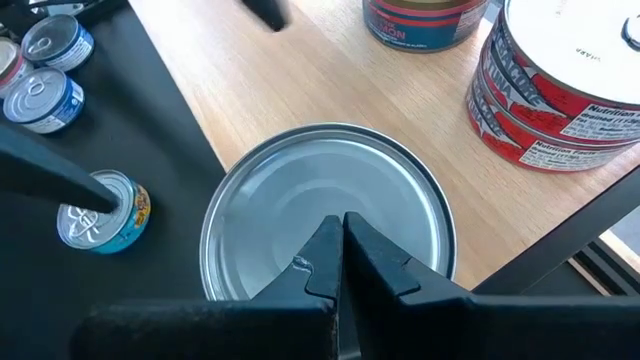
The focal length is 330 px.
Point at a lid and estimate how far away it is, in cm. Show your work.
Location: (330, 169)
Opposite edges: (205, 219), (442, 194)
Size in pixels = sqrt((442 - 205)^2 + (219 - 194)^2) = 238 px
Physical size: about 8.0 cm
Depth = focal length * physical size / size in pixels = 330 * 8.0 / 238 = 11.1 cm
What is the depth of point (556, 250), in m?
0.110
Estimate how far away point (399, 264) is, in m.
0.072
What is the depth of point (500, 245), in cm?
14.1
